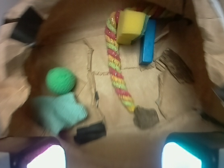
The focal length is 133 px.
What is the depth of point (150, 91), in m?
0.217
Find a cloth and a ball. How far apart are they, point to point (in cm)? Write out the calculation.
Cloth: at (62, 112), depth ≈ 19.3 cm
Ball: at (60, 79), depth ≈ 18.9 cm
Offset in the image plane ≈ 4.7 cm
Depth offset = 19.3 - 18.9 = 0.4 cm
Total distance = sqrt(offset in the image plane^2 + depth offset^2) = sqrt(4.7^2 + 0.4^2) = 4.7 cm
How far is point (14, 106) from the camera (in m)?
0.119
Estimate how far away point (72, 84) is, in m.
0.203
